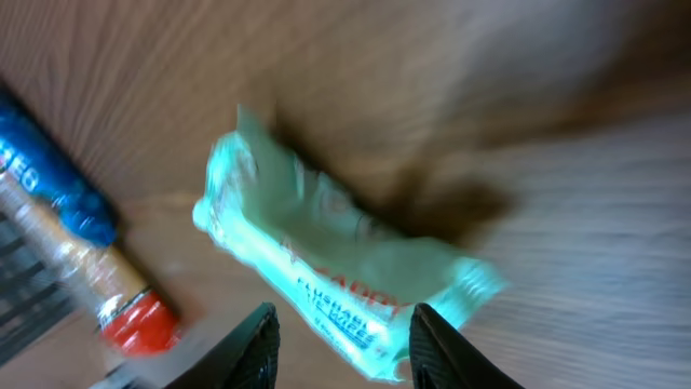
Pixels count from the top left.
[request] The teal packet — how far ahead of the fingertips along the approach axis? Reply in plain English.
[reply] Something like 2.5 cm.
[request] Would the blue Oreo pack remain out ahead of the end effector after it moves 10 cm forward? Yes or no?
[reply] Yes.
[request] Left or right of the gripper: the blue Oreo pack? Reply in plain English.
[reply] left
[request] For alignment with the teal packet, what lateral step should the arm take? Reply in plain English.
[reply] Probably 0.4 cm right.
